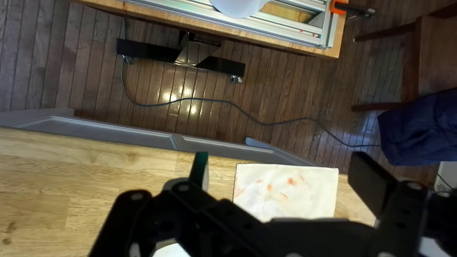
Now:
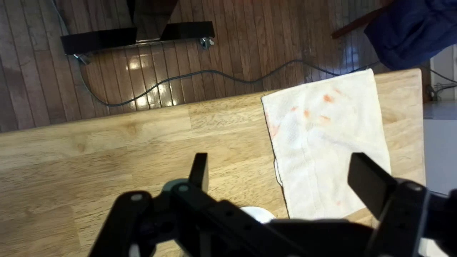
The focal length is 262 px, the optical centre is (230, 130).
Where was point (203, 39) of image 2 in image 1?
[233, 76]
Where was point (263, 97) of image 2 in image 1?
[238, 165]
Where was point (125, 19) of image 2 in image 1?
[174, 38]
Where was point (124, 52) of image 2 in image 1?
[163, 64]
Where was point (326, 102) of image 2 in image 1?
[289, 184]
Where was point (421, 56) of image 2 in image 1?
[419, 160]
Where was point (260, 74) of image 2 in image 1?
[273, 119]
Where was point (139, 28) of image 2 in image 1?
[183, 51]
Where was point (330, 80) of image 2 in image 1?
[299, 167]
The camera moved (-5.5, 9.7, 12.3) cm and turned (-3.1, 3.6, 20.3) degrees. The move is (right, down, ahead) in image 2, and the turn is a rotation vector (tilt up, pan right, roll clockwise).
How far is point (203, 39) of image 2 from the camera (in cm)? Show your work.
Match in image 1: (233, 76)
Lens distortion: small
Without the rotation = (233, 76) rotated by (3.1, -3.6, -20.3) degrees = (195, 66)
Shift in y = 66 - 39 = 27 px
Pixels from centre = 66 - 130 = -64 px
Depth = (focal length × move down - pixels from centre × move ahead) / shift = (262 × 9.7 - (-64) × 12.3) / 27 = (2541.4 - (-787.2)) / 27 = 3328.6 / 27 = 123.3 cm
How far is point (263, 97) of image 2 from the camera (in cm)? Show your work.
Match in image 1: (238, 165)
Lens distortion: small
Without the rotation = (238, 165) rotated by (3.1, -3.6, -20.3) degrees = (231, 149)
Shift in y = 149 - 97 = 52 px
Pixels from centre = 149 - 130 = 19 px
Depth = (focal length × move down - pixels from centre × move ahead) / shift = (262 × 9.7 - 19 × 12.3) / 52 = (2541.4 - 233.7) / 52 = 2307.7 / 52 = 44.4 cm
